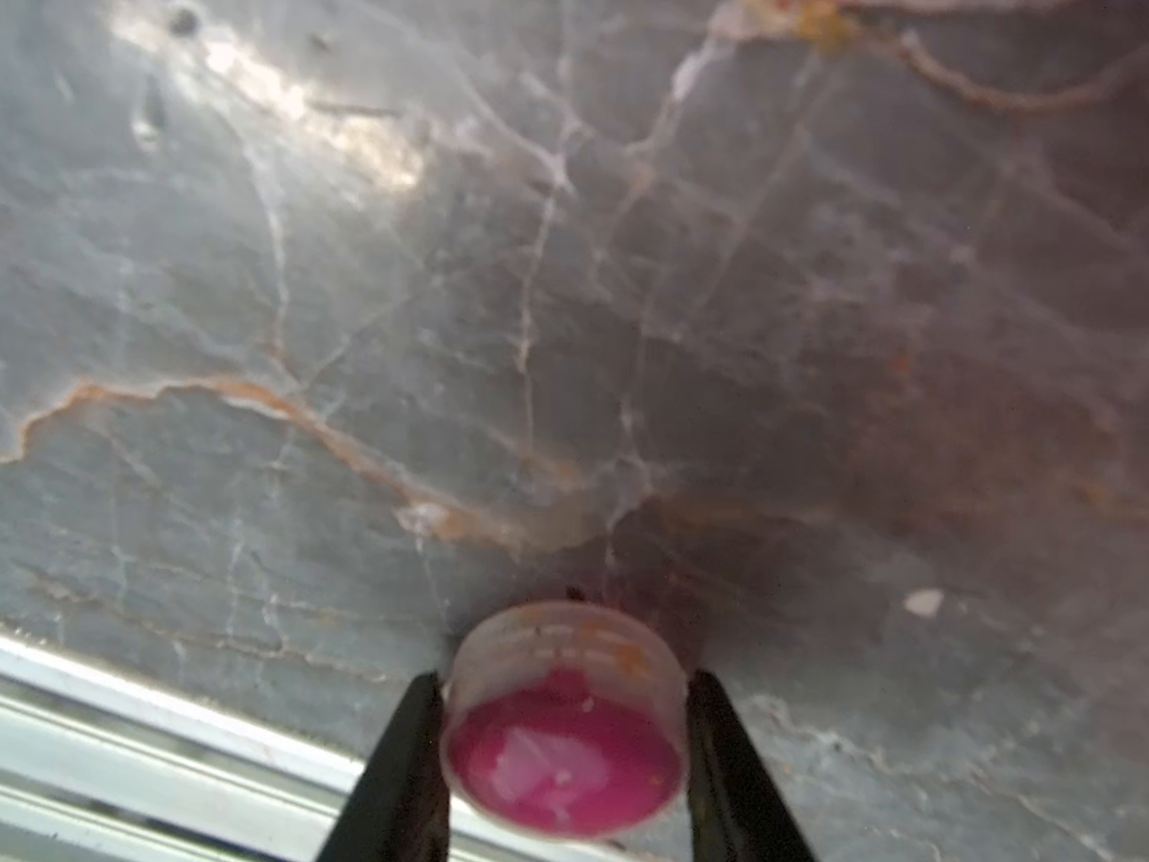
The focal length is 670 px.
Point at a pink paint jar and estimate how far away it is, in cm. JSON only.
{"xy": [565, 734], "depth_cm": 8.2}
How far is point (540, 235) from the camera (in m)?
0.068
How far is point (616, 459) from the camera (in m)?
0.082
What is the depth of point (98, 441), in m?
0.085
